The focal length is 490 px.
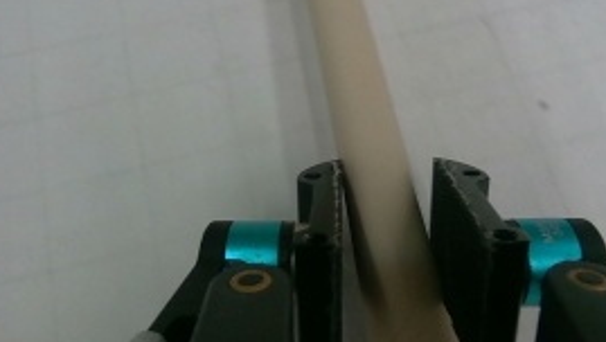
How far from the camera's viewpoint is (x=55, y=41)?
13.2 centimetres

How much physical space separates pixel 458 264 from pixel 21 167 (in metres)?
0.103

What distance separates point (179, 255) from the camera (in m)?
0.111

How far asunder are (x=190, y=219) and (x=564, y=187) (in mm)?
88

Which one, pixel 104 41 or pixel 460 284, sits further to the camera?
pixel 104 41

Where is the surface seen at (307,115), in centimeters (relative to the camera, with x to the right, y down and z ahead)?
(0.1, -1.3, 12.1)

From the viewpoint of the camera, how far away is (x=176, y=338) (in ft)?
0.229

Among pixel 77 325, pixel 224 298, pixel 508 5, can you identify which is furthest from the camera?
pixel 508 5

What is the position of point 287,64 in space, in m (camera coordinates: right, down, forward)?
(-0.004, -0.027, 0.126)

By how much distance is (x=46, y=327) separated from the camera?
0.354 feet

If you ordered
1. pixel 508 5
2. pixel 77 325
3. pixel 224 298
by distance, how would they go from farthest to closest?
pixel 508 5
pixel 77 325
pixel 224 298

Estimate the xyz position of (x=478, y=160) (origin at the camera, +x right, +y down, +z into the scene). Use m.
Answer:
(0.042, -0.002, 0.114)

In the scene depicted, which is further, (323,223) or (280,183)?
(280,183)

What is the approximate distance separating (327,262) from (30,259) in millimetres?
78

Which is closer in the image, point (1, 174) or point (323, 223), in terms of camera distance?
point (323, 223)

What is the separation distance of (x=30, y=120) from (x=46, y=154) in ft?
0.035

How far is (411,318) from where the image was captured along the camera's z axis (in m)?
0.085

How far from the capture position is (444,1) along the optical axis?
13.0 cm

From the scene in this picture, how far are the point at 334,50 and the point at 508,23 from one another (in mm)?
48

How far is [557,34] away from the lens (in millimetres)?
125

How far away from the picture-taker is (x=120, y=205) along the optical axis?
0.382 feet

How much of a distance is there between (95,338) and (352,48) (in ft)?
0.283

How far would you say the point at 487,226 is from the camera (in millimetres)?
71
